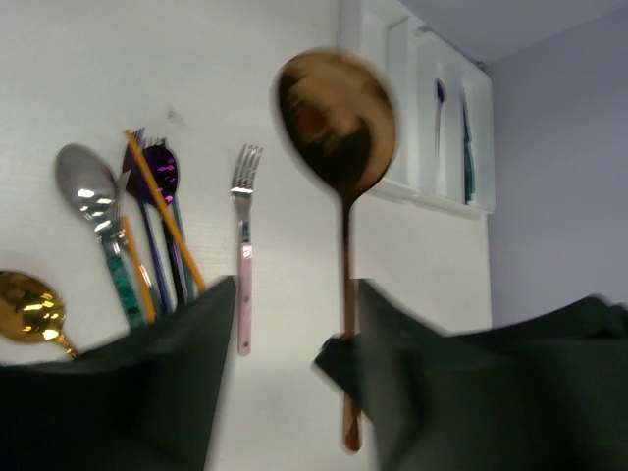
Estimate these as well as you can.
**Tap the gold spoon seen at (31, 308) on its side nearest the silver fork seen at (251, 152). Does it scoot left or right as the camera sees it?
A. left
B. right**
A

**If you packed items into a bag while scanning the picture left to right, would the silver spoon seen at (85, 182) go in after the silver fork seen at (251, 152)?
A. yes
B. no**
B

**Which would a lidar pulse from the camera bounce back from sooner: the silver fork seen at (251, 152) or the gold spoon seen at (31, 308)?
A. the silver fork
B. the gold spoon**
B

